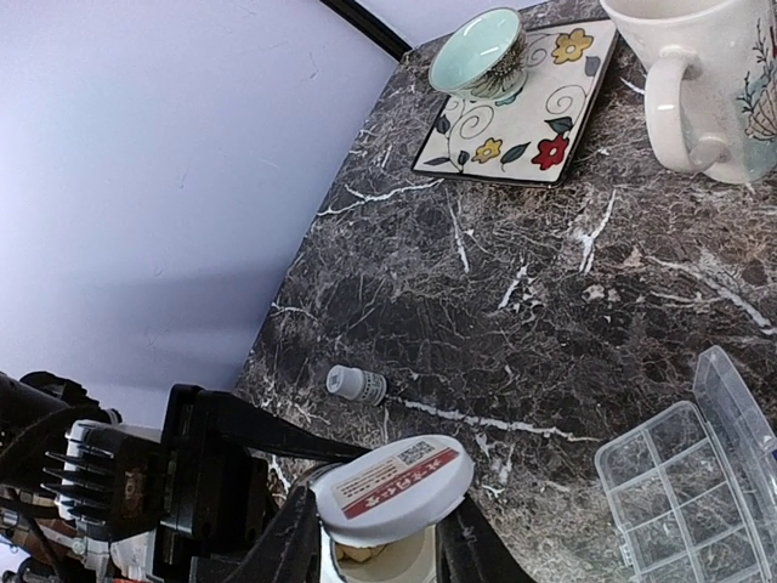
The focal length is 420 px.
For someone facing the camera, would it be right to tell them the cream mug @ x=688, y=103 is on their left compared to the small white bottle @ x=359, y=385? -> yes
If fog creeps into the image from the top edge, which of the cream mug or the small white bottle @ x=359, y=385 is swallowed first? -> the cream mug
Hauling the small white bottle @ x=359, y=385 over to the cream mug, which side of the small white bottle @ x=359, y=385 is the leading side, left or right? -> right
Sorting the image centre and the floral tile @ x=519, y=139 by x descending, which comes first, the centre or the object? -> the object
With scissors working up from the picture's bottom, which of the small white bottle @ x=359, y=385 or the floral tile @ x=519, y=139 do they reach first? -> the small white bottle
Suppose one were moved onto the camera's line of sight to the other, both keeping their distances. Which of the cream mug or the floral tile @ x=519, y=139 would be blocked? -> the floral tile
